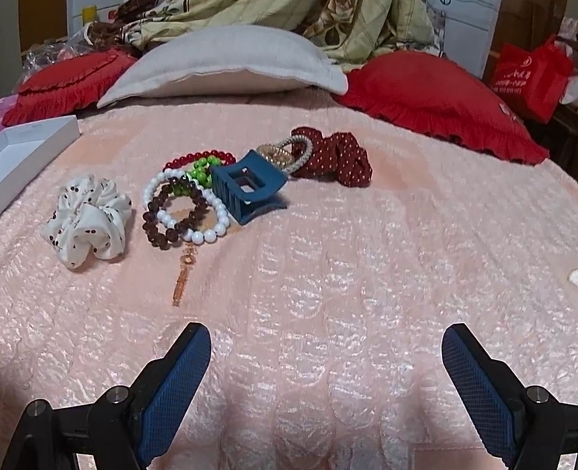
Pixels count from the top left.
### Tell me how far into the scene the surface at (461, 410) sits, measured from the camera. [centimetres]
I'd say 14.5 centimetres.

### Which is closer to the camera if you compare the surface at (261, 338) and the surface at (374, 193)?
It looks like the surface at (261, 338) is nearer.

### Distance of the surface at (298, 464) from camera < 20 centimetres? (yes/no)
Yes.

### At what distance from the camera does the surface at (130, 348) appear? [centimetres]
It's 17.1 centimetres away.

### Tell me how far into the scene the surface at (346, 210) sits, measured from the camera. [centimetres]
Looks like 28.5 centimetres.

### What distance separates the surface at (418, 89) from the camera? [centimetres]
Around 46.4 centimetres.

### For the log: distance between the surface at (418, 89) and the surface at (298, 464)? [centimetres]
Straight line: 53.1 centimetres.

